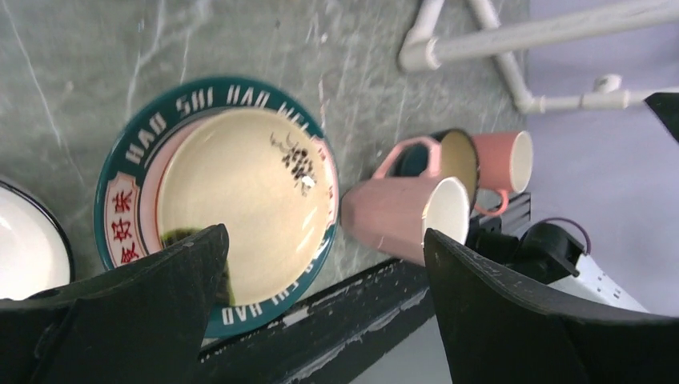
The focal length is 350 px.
Would the gripper fingertips be able to reach the plate seen at (x=201, y=99) by moving at most 100 millimeters in a straight line? True or false? false
As the image shows it, is the pink mug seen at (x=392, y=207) left or right of the plate seen at (x=201, y=99)? right
To drag the pink mug across to the plate seen at (x=201, y=99), does it go up or down in the image? up
If we drive the gripper forward 69 millimeters, do the fingertips go past the point where they'd be even with the pink mug? True or false? false
